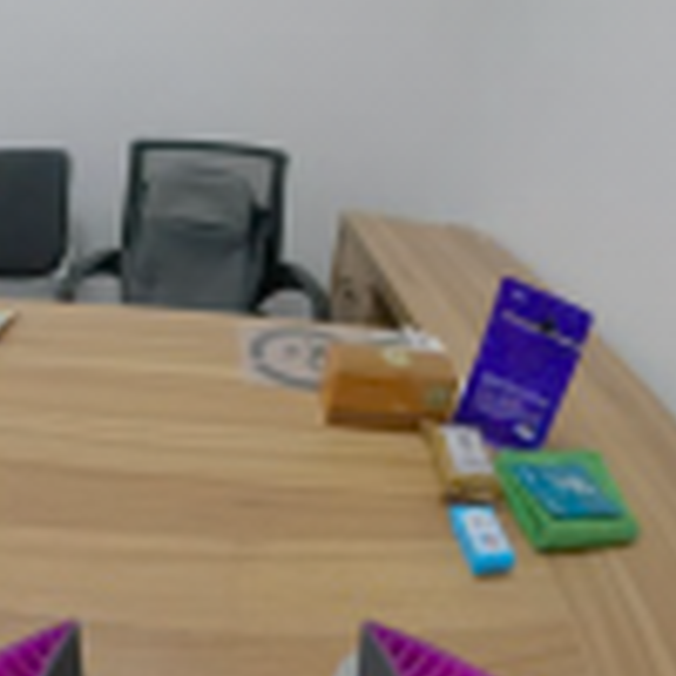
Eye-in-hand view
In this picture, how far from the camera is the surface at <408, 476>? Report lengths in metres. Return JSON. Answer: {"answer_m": 0.623}
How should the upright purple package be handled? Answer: Grip it gently by its sides.
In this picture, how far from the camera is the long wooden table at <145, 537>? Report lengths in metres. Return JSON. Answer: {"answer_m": 0.467}
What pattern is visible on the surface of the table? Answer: The table has a light brown wood-grain pattern with streaks running across it.
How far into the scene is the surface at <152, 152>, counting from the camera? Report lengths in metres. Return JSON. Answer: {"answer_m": 1.485}
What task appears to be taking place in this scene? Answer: The gripper appears to be positioned to pick up or sort the small packages on the table.
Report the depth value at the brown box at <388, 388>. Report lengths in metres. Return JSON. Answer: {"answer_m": 0.671}
